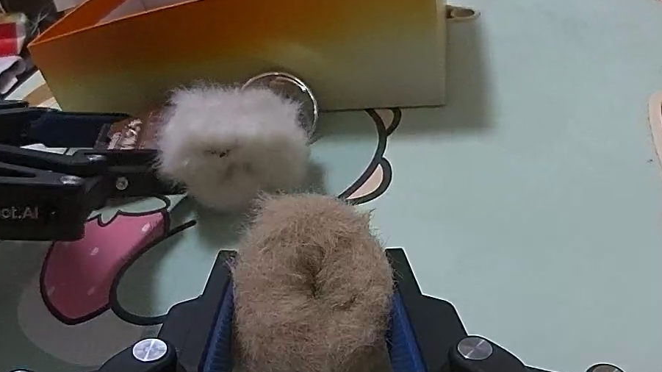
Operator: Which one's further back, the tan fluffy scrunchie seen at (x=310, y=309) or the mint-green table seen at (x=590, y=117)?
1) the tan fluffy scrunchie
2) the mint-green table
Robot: 2) the mint-green table
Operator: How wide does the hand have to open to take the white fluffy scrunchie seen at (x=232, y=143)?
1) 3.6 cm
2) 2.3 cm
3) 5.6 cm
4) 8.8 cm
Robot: 3) 5.6 cm
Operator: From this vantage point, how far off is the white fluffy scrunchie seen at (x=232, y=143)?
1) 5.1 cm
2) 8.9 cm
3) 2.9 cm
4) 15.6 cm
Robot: 4) 15.6 cm
